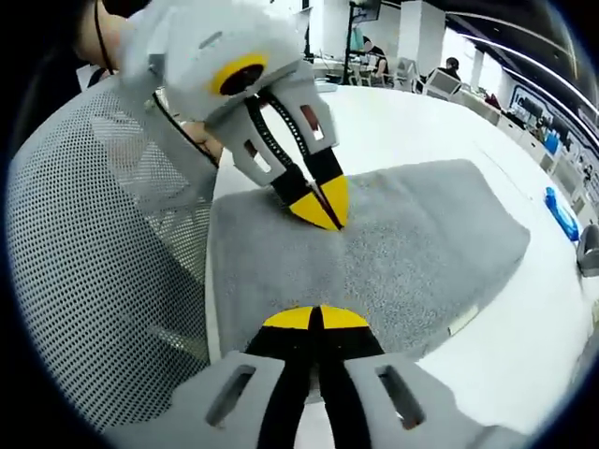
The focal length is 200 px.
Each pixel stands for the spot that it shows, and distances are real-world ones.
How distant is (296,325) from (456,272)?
5.60 inches

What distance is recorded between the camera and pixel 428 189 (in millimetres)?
204

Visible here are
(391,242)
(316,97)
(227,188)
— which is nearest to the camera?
(316,97)

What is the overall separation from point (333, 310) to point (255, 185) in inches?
6.50

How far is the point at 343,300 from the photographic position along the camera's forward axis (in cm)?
12.7

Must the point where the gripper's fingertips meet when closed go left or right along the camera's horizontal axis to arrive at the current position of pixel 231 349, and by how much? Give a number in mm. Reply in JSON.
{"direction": "left", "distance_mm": 64}

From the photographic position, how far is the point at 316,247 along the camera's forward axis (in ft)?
0.527

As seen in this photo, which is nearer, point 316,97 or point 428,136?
point 316,97

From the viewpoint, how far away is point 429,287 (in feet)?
0.419

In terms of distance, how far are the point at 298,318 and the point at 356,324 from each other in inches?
1.16

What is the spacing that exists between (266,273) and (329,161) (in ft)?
0.318

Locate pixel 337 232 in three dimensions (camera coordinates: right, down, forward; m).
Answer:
(0.024, 0.012, 0.170)

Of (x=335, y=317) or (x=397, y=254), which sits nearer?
(x=335, y=317)

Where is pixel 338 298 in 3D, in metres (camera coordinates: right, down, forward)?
(0.020, 0.056, 0.128)

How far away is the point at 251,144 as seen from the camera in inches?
5.04

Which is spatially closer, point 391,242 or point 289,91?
point 289,91

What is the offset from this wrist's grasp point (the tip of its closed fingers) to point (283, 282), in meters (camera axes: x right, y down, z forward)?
(-0.031, -0.008, 0.012)

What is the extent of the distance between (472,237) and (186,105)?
252 mm

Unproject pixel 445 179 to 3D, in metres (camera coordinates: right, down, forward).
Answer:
(0.186, -0.053, 0.220)

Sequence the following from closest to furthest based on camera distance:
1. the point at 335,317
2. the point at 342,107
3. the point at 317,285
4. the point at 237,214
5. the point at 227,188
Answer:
1. the point at 335,317
2. the point at 317,285
3. the point at 237,214
4. the point at 227,188
5. the point at 342,107

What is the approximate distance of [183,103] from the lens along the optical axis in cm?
6.2

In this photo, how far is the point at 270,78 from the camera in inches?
3.50

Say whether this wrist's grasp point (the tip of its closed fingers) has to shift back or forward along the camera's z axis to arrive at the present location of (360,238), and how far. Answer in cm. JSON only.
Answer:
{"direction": "forward", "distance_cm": 3.5}

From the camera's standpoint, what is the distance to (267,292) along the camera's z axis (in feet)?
0.437

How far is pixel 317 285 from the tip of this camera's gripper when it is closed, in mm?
12

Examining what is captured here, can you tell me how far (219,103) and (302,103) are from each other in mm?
57

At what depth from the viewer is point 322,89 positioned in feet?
1.694
